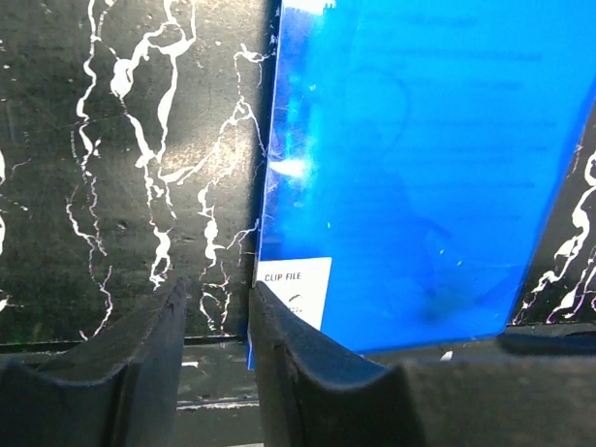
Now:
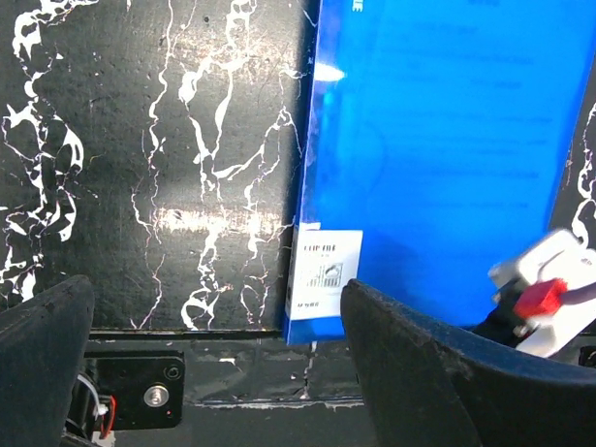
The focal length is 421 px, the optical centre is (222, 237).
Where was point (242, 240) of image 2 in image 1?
[198, 248]
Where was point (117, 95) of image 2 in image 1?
[35, 92]
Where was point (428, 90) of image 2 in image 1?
[418, 71]
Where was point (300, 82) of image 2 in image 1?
[261, 67]
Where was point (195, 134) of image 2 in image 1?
[135, 134]
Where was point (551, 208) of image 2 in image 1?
[552, 199]
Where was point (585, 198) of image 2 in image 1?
[592, 185]
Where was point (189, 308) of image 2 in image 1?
hidden
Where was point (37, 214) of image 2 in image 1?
out of view
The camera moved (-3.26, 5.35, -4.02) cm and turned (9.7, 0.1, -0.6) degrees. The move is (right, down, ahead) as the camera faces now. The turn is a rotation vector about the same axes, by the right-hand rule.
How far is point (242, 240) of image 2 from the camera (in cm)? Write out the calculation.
Match in image 1: (198, 248)
Lens distortion: small
Without the rotation = (198, 248) rotated by (-9.7, -0.1, 0.6) degrees = (196, 320)
Shift in y = 320 - 240 = 80 px
Pixels from centre = 320 - 237 = 83 px
Depth = (focal length * move down - pixels from centre * move ahead) / shift = (421 * 5.35 - 83 * (-4.02)) / 80 = (2252.35 - (-333.66)) / 80 = 2586.01 / 80 = 32.3 cm
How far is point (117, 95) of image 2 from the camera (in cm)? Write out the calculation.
Match in image 1: (35, 92)
Lens distortion: small
Without the rotation = (35, 92) rotated by (-9.7, -0.1, 0.6) degrees = (43, 166)
Shift in x = 43 - 117 = -74 px
Pixels from centre = 43 - 222 = -179 px
Depth = (focal length * move right - pixels from centre * move ahead) / shift = (421 * (-3.26) - (-179) * (-4.02)) / (-74) = (-1372.46 - 719.58) / (-74) = -2092.04 / (-74) = 28.3 cm
